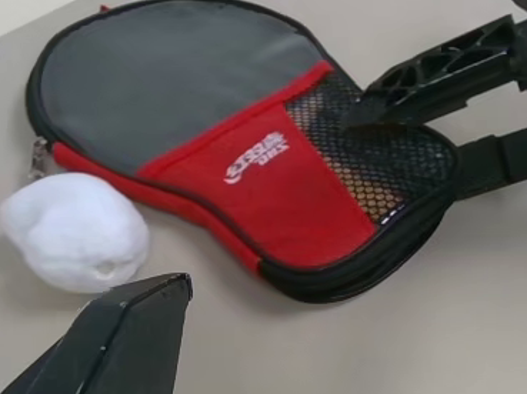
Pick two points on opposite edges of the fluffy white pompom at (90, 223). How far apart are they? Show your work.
True size ≈ 5.0 cm
Edge pixels: (30, 266), (126, 198)
Size in pixels = sqrt((126 - 30)^2 + (266 - 198)^2) = 118 px
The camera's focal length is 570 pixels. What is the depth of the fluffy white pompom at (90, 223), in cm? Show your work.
Depth = focal length * true size / size in pixels = 570 * 5.0 / 118 = 24.2 cm
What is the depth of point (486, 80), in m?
0.217
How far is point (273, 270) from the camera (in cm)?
24.7
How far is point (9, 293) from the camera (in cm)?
25.8
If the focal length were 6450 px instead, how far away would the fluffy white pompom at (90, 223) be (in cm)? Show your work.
Depth = focal length * true size / size in pixels = 6450 * 5.0 / 118 = 273.3 cm
